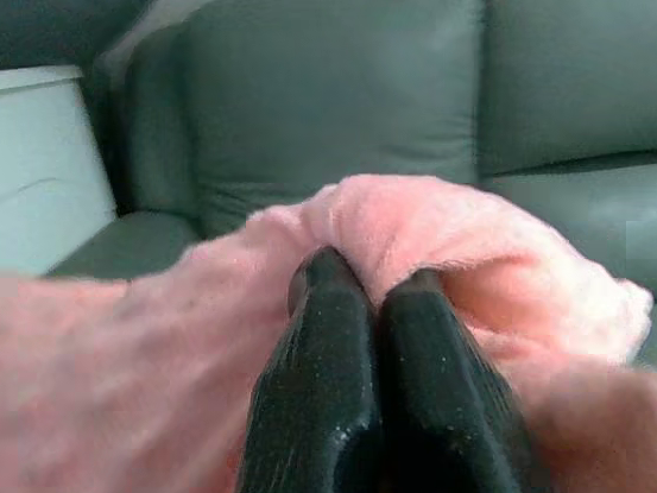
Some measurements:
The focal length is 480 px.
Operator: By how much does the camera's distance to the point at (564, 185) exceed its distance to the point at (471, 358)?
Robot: 81.2 centimeters.
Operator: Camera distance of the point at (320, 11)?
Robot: 85.0 centimeters.
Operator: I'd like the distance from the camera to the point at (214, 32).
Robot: 88.3 centimeters.
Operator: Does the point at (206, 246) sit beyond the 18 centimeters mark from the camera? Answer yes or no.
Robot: No.
